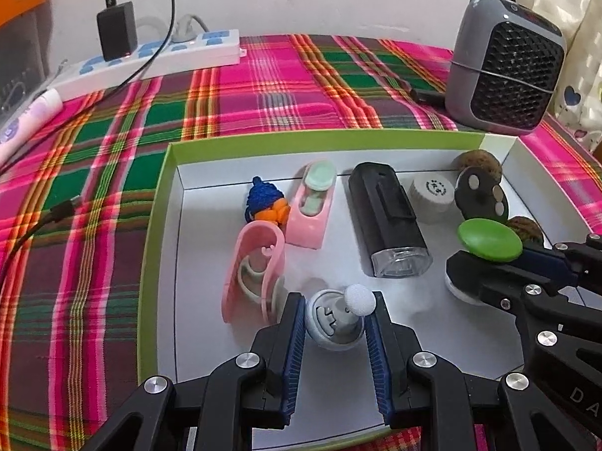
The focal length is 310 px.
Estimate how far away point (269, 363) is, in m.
0.077
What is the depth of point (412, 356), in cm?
7.8
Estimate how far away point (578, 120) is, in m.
0.552
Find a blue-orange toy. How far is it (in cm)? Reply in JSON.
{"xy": [266, 203], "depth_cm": 14.9}
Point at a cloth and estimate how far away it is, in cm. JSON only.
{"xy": [305, 86], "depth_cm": 27.4}
